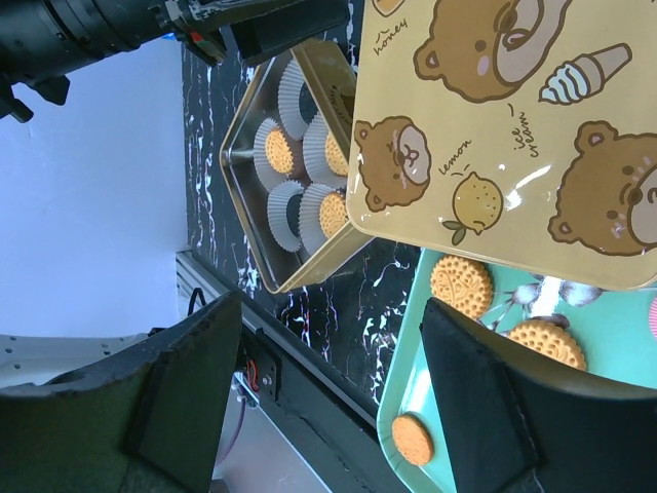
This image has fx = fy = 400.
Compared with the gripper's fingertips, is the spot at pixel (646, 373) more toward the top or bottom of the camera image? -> Bottom.
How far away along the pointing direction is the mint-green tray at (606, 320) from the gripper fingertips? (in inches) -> About 1.2 in.
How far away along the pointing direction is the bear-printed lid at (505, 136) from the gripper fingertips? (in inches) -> About 4.2 in.
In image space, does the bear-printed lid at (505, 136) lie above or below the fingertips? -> Above.
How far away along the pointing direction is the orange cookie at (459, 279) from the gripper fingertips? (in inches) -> About 3.3 in.
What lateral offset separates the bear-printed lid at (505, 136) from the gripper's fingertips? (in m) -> 0.096 m right.
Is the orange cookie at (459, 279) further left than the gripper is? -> No.
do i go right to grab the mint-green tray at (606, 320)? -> Yes.
